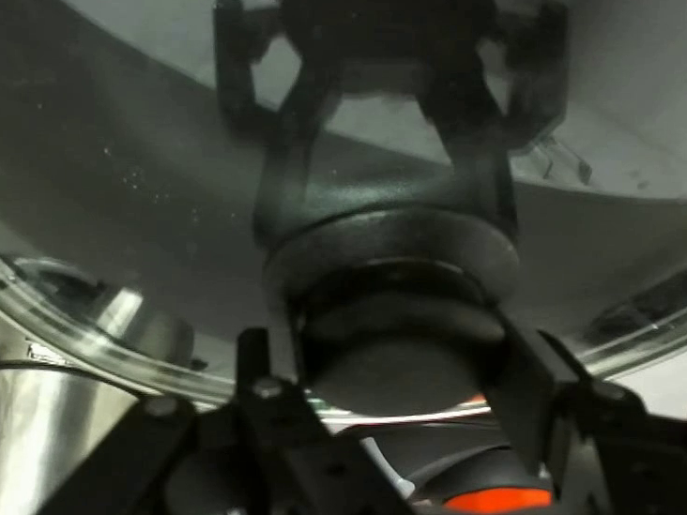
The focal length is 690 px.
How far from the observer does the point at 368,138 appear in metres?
0.171

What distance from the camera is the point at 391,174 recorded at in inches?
6.85

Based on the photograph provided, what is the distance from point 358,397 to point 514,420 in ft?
0.119

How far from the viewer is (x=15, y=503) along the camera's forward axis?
367 mm

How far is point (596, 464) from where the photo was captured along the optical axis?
10.5 cm

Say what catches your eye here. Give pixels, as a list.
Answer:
- lid [83,151]

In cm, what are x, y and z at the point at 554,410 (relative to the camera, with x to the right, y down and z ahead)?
(4.0, 2.9, 13.7)

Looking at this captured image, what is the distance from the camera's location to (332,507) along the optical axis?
8.9 centimetres

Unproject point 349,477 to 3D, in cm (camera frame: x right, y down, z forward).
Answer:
(0.1, 3.0, 9.5)

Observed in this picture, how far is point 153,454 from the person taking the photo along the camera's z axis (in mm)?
102

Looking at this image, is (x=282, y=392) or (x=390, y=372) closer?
(x=282, y=392)

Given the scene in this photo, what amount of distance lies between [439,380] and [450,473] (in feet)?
1.282

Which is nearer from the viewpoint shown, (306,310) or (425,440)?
(306,310)

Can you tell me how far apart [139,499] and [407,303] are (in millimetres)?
80

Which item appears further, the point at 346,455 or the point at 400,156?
the point at 400,156

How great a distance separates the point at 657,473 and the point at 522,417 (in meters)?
0.048

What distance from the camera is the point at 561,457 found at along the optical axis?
0.134m

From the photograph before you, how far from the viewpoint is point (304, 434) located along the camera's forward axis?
0.358ft
